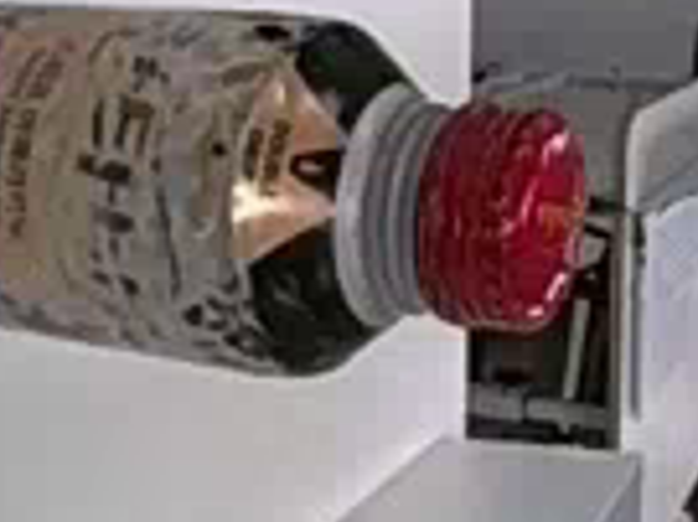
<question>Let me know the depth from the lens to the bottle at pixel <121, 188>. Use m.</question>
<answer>0.182</answer>
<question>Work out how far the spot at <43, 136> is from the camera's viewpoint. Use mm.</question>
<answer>191</answer>
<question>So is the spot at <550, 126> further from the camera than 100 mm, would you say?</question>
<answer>yes</answer>
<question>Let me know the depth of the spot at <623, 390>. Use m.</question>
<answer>1.171</answer>
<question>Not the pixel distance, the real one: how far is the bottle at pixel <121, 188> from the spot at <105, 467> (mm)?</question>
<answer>137</answer>
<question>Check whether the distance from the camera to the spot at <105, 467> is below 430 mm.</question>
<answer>yes</answer>
